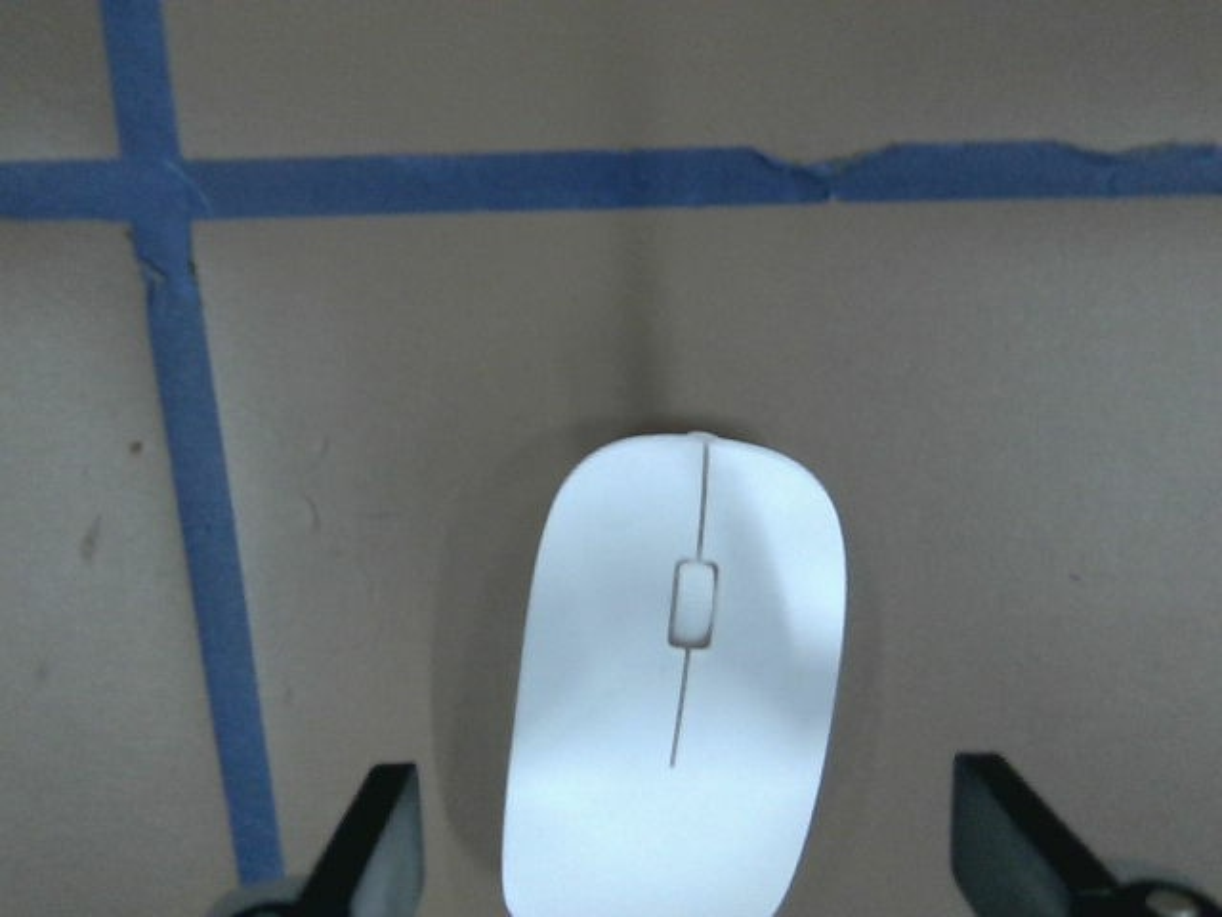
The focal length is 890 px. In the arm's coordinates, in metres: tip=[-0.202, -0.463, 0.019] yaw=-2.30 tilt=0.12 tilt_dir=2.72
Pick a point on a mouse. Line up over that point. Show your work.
Mouse: pixel (678, 669)
Going straight down, the gripper lands at: (677, 761)
Offset right in the picture ≈ 0.000 m
Offset up in the picture ≈ 0.019 m
Picture right, in the arm's axes = (cos(yaw), sin(yaw)) = (cos(-2.30), sin(-2.30)) = (-0.666, -0.746)
Picture up, in the arm's axes = (-sin(yaw), cos(yaw)) = (0.746, -0.666)
Move = offset right · picture right + offset up · picture up = 0.000 · (-0.666, -0.746) + 0.019 · (0.746, -0.666) = (0.014, -0.013) m
Target = tip + move = (-0.202, -0.463) + (0.014, -0.013) = (-0.188, -0.476) m
Distance to move = √(0.014² + (-0.013)²) = 0.019 m
Lined up before moving (within 0.02 m)? 0.019 < 0.02, so yes
